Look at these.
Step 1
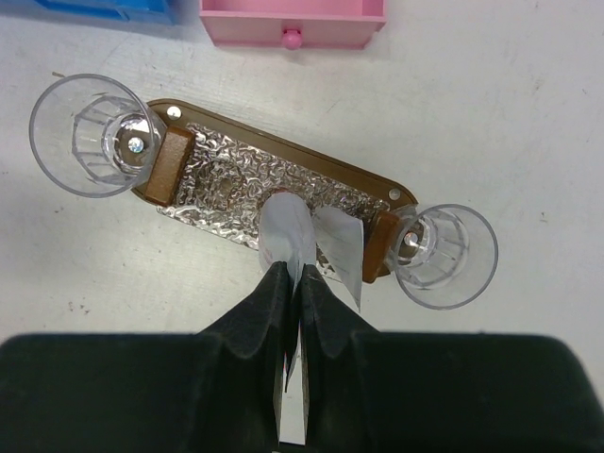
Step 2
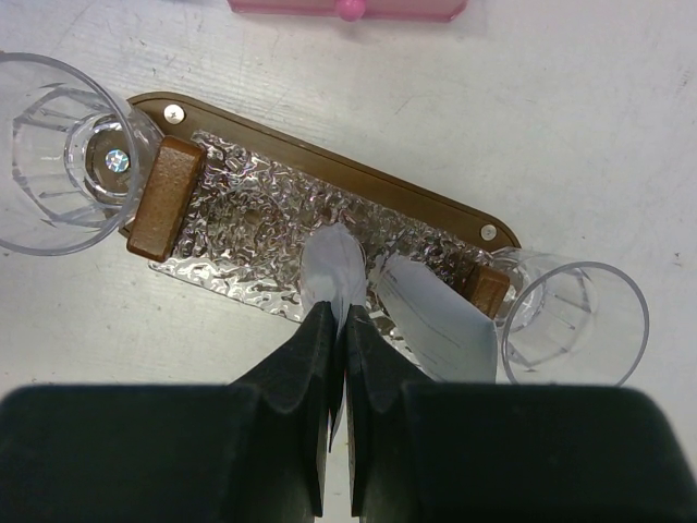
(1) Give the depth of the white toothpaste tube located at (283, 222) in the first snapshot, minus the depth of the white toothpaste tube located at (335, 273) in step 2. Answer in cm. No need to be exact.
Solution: 3 cm
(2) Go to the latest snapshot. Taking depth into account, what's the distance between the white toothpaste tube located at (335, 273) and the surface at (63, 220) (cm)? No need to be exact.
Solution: roughly 16 cm
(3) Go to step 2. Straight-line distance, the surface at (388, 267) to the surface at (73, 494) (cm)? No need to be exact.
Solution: roughly 20 cm
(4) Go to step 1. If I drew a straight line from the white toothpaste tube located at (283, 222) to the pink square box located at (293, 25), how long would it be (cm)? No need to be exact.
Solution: roughly 21 cm
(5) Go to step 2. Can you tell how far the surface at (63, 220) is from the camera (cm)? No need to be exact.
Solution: roughly 22 cm
